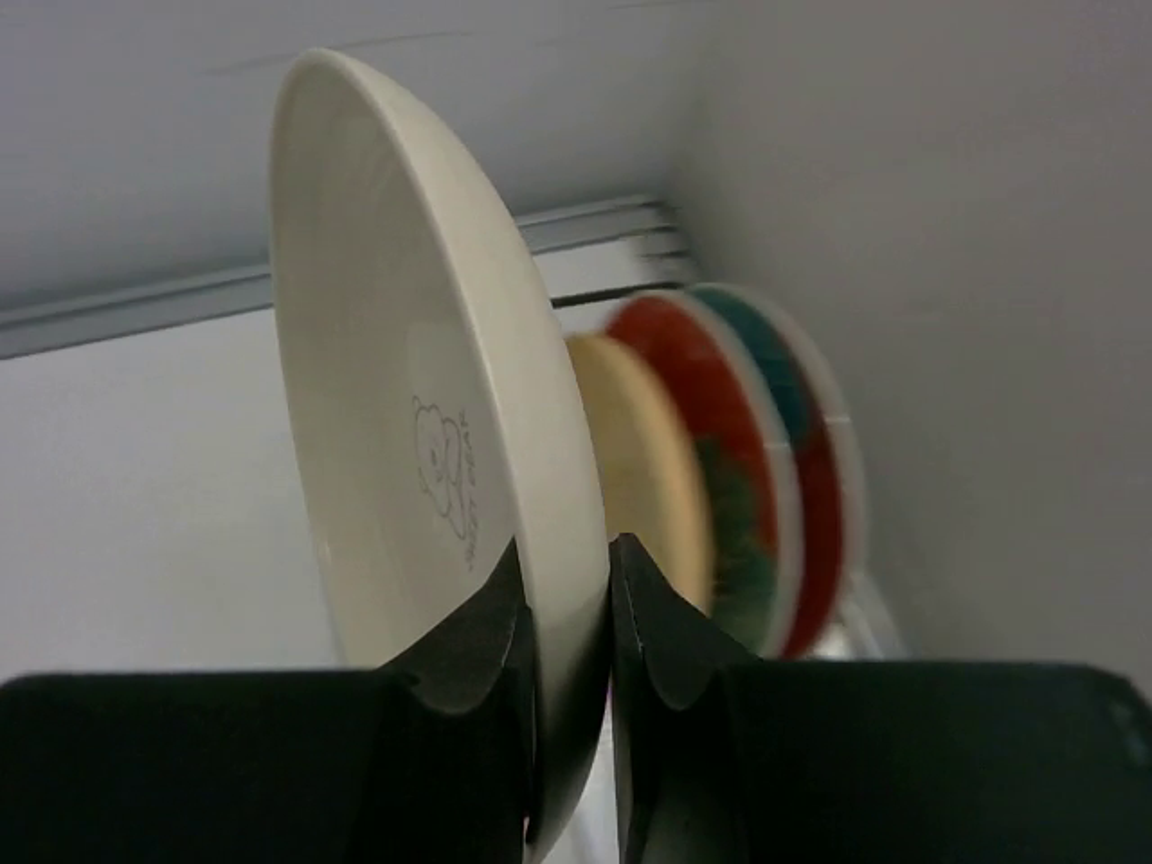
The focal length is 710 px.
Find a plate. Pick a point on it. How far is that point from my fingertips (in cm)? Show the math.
Where the fingertips would meet: pixel (575, 544), depth ≈ 14.9 cm
Plate: pixel (710, 377), depth ≈ 33.7 cm
Forward = object depth − fingertip depth = 33.7 − 14.9 = 18.8 cm
Right of the fingertips ≈ 6.0 cm
Down from the fingertips ≈ -5.2 cm
Straight-line distance = √(forward² + right² + down²) = √(18.8² + 6.0² + (-5.2)²) = 20.4 cm
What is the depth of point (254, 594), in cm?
44.1
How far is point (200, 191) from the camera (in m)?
0.50
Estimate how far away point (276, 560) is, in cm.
45.2
